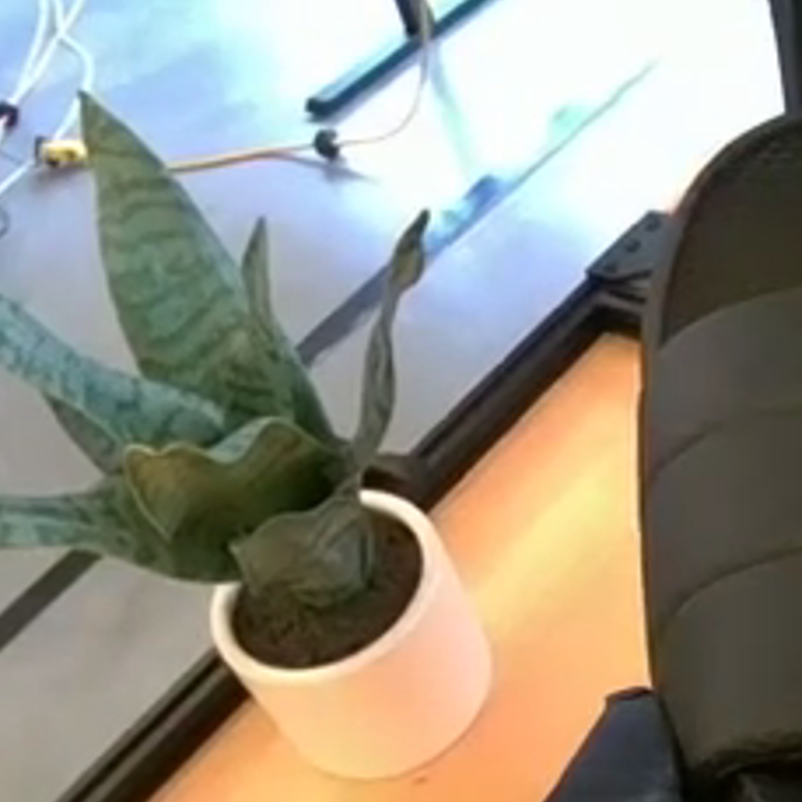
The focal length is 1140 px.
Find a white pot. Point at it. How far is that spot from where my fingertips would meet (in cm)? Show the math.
Where the fingertips would meet: at (675, 755), depth ≈ 11.0 cm
White pot: at (369, 709), depth ≈ 43.0 cm
Ahead = object depth - fingertip depth = 43.0 - 11.0 = 32.0 cm
Right of the fingertips ≈ -8.6 cm
Down from the fingertips ≈ 3.9 cm
Total distance = √(ahead² + right² + down²) = √(32.0² + (-8.6)² + 3.9²) = 33.4 cm
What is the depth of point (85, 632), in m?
1.80
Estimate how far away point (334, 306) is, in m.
2.40
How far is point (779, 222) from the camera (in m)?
0.15
